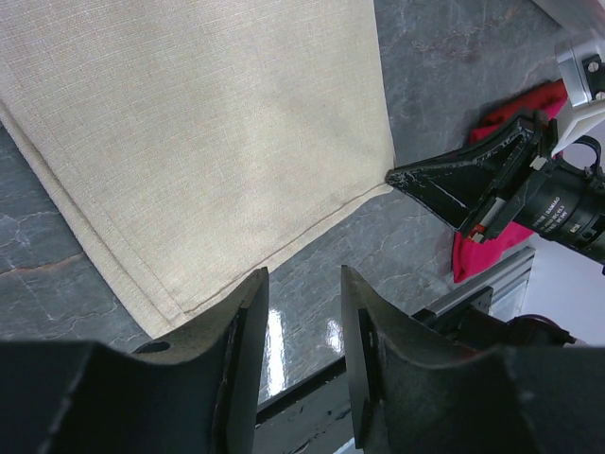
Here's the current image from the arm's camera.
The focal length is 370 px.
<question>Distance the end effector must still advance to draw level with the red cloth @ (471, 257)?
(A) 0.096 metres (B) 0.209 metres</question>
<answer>B</answer>
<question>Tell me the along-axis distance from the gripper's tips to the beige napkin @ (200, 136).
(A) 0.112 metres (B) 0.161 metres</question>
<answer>A</answer>
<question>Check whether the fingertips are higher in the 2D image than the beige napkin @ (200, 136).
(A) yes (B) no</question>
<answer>B</answer>
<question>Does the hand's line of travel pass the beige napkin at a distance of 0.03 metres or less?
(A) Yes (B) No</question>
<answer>B</answer>
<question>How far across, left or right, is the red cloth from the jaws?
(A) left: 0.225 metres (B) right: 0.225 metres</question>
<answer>B</answer>
